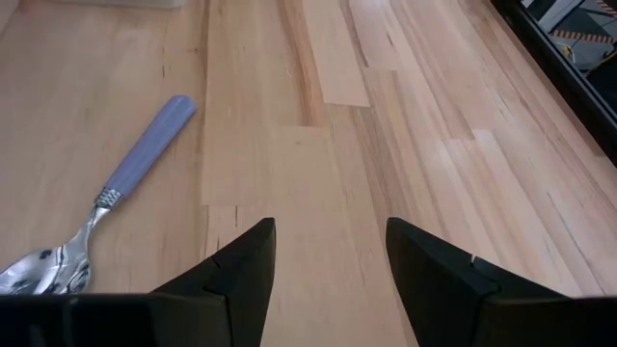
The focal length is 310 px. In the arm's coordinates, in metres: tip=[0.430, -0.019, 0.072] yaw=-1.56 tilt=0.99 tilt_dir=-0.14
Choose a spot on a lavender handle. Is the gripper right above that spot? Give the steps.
Lavender handle: pixel (176, 112)
Going straight down, the gripper lands at: (293, 288)
Gap right in the picture ≈ -0.086 m
Gap up in the picture ≈ 0.108 m
Picture right, in the arm's axes = (cos(yaw), sin(yaw)) = (cos(-1.56), sin(-1.56)) = (0.011, -1.000)
Picture up, in the arm's axes = (-sin(yaw), cos(yaw)) = (1.000, 0.011)
Move = gap right × picture right + gap up × picture up = -0.086 × (0.011, -1.000) + 0.108 × (1.000, 0.011) = (0.107, 0.087) m
Goal = tip + move = (0.430, -0.019) + (0.107, 0.087) = (0.537, 0.068) m
Distance to move = √(0.107² + 0.087²) = 0.138 m
Lined up (within 0.02 m)? 0.138 ≥ 0.02, so no
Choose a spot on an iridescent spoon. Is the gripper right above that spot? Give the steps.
Iridescent spoon: pixel (50, 271)
Going straight down, the gripper lands at: (293, 288)
Gap right in the picture ≈ -0.116 m
Gap up in the picture ≈ -0.003 m
Picture right, in the arm's axes = (cos(yaw), sin(yaw)) = (cos(-1.56), sin(-1.56)) = (0.011, -1.000)
Picture up, in the arm's axes = (-sin(yaw), cos(yaw)) = (1.000, 0.011)
Move = gap right × picture right + gap up × picture up = -0.116 × (0.011, -1.000) + (-0.003) × (1.000, 0.011) = (-0.004, 0.116) m
Goal = tip + move = (0.430, -0.019) + (-0.004, 0.116) = (0.426, 0.097) m
Distance to move = √((-0.004)² + 0.116²) = 0.116 m
Lined up (within 0.02 m)? 0.116 ≥ 0.02, so no
